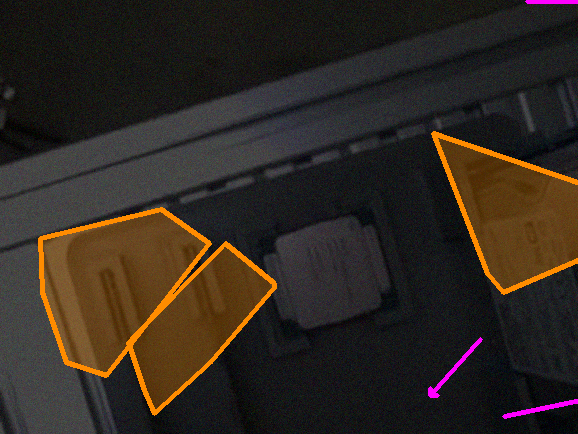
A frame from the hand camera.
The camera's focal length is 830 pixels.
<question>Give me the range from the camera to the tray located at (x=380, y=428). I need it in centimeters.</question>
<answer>around 36.5 centimeters</answer>
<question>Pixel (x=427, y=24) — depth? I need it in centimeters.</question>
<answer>around 129.1 centimeters</answer>
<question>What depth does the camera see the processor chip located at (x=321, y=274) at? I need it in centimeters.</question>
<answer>around 35.6 centimeters</answer>
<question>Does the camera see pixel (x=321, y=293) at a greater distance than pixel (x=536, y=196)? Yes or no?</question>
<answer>yes</answer>
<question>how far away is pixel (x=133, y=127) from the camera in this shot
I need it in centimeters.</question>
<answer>around 37.1 centimeters</answer>
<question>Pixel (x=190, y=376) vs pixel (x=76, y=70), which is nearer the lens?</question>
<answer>pixel (x=190, y=376)</answer>
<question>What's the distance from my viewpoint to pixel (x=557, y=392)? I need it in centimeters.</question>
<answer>around 31.8 centimeters</answer>
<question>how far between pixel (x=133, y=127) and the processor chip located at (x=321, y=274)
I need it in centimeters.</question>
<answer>around 10.6 centimeters</answer>
